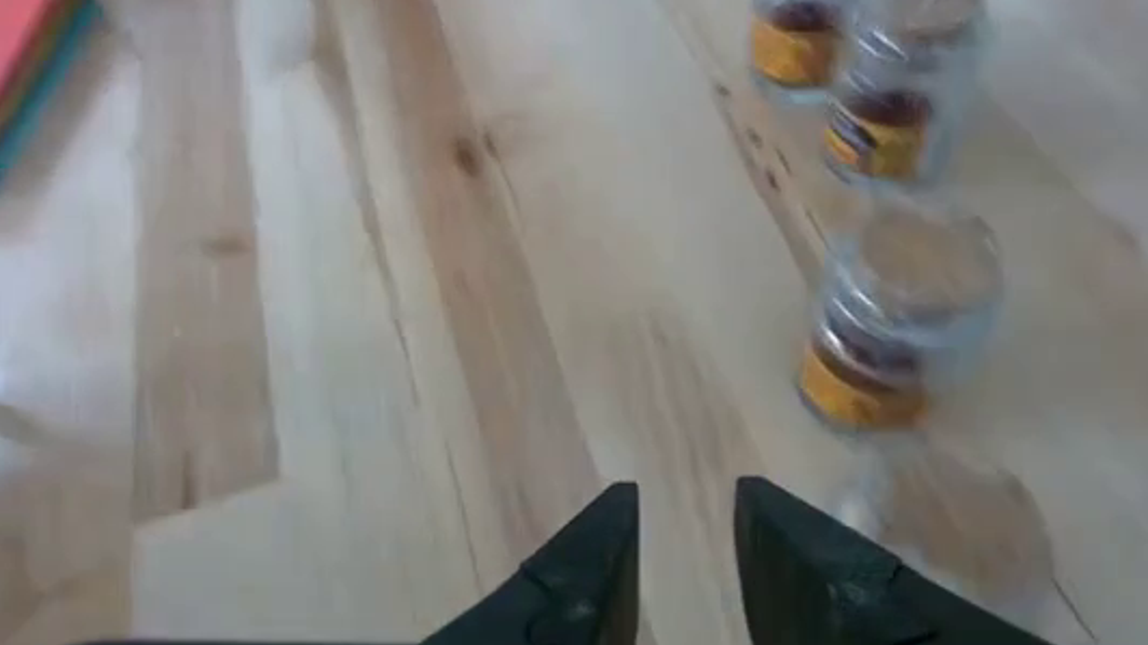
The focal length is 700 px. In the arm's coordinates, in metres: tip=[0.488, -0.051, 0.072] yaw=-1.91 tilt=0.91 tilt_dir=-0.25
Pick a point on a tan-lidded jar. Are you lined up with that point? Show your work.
Tan-lidded jar: at (911, 275)
Spot straight below the gripper: (699, 620)
Gap right in the picture ≈ 0.048 m
Gap up in the picture ≈ 0.055 m
Picture right, in the arm's axes = (cos(yaw), sin(yaw)) = (cos(-1.91), sin(-1.91)) = (-0.333, -0.943)
Picture up, in the arm's axes = (-sin(yaw), cos(yaw)) = (0.943, -0.333)
Move = gap right × picture right + gap up × picture up = 0.048 × (-0.333, -0.943) + 0.055 × (0.943, -0.333) = (0.036, -0.064) m
Target = tip + move = (0.488, -0.051) + (0.036, -0.064) = (0.524, -0.115) m
Length of the move = √(0.036² + (-0.064)²) = 0.073 m
Lined up (within 0.02 m)? 0.073 ≥ 0.02, so no
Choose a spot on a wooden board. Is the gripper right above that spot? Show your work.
Wooden board: at (322, 357)
Spot straight below the gripper: (699, 620)
Gap right in the picture ≈ -0.115 m
Gap up in the picture ≈ 0.082 m
Picture right, in the arm's axes = (cos(yaw), sin(yaw)) = (cos(-1.91), sin(-1.91)) = (-0.333, -0.943)
Picture up, in the arm's axes = (-sin(yaw), cos(yaw)) = (0.943, -0.333)
Move = gap right × picture right + gap up × picture up = -0.115 × (-0.333, -0.943) + 0.082 × (0.943, -0.333) = (0.116, 0.081) m
Target = tip + move = (0.488, -0.051) + (0.116, 0.081) = (0.604, 0.030) m
Length of the move = √(0.116² + 0.081²) = 0.141 m
Lined up (within 0.02 m)? 0.141 ≥ 0.02, so no
